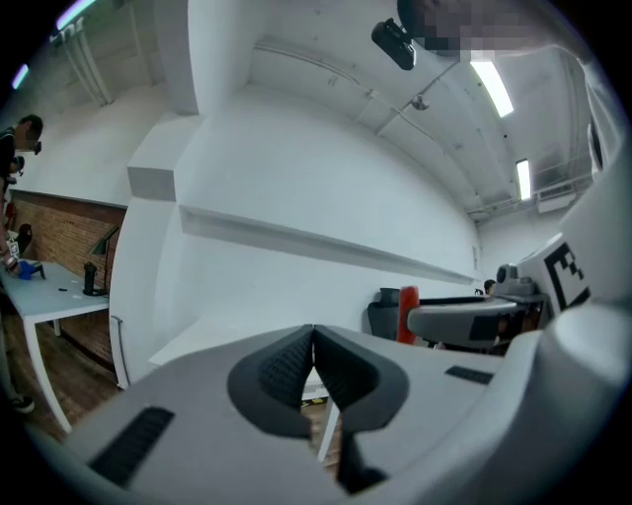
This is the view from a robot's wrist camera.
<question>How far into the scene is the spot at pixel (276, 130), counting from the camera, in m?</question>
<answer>1.010 metres from the camera.</answer>
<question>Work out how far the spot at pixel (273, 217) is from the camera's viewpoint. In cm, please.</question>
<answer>91.3 centimetres from the camera.</answer>
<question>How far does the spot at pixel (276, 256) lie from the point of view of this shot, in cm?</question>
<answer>Roughly 103.9 centimetres.</answer>
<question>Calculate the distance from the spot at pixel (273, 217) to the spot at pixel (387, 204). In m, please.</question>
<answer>My estimate is 1.086 metres.</answer>
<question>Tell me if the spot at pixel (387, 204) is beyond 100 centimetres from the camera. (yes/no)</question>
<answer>Yes.</answer>
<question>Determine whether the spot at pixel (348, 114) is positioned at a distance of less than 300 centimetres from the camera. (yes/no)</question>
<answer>Yes.</answer>
